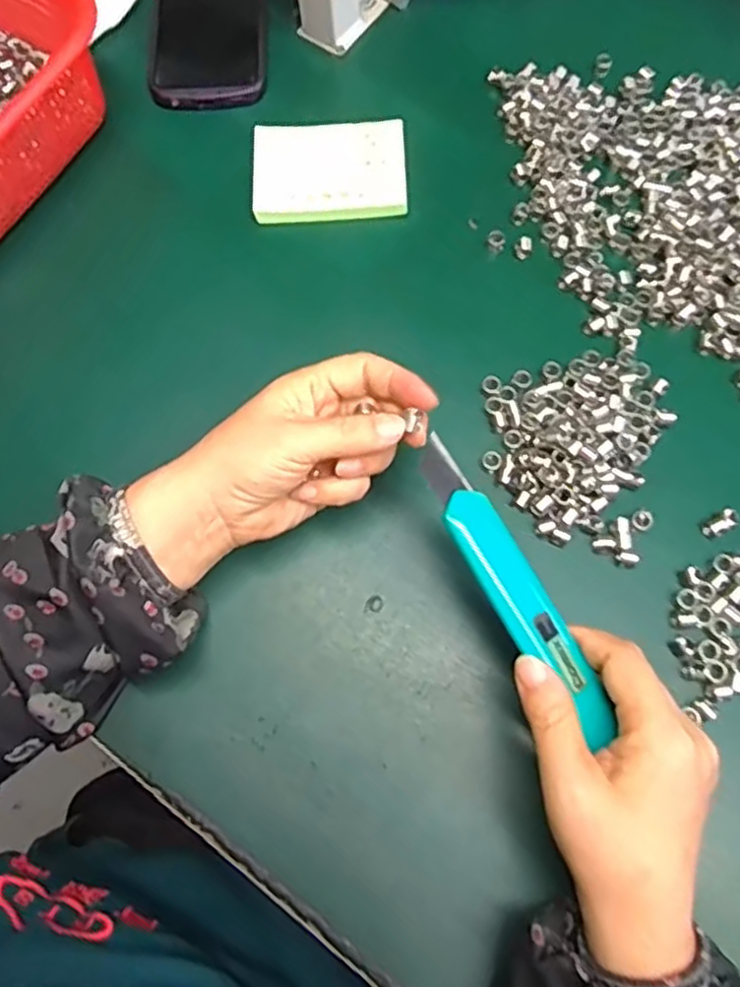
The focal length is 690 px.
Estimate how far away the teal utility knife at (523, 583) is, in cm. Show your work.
Opposite edges: (425, 445), (608, 745)
True size parallel to the image plane ≈ 15.0 cm
Size in pixels = √((608 − 425)² + (745 − 445)²) = 351 px
Distance = focal length × true size / size in pixels = 690 × 15.0 / 351 = 29.5 cm
